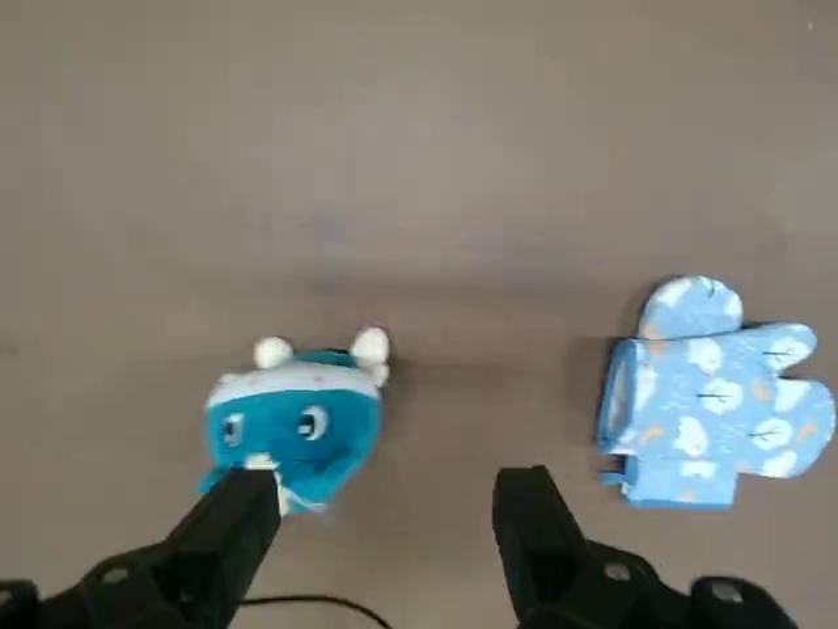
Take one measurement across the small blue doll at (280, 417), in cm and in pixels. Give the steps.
Real size: about 13.6 cm
Endpoints: (205, 414), (379, 423)
Size in pixels = sqrt((379 - 205)^2 + (423 - 414)^2) = 174 px
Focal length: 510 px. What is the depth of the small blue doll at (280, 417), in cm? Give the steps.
Depth = focal length * real size / size in pixels = 510 * 13.6 / 174 = 39.9 cm
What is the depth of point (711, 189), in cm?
51.8
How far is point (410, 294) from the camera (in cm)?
52.7
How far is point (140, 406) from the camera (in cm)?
54.1
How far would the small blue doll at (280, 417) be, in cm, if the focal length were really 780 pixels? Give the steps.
Depth = focal length * real size / size in pixels = 780 * 13.6 / 174 = 61.0 cm
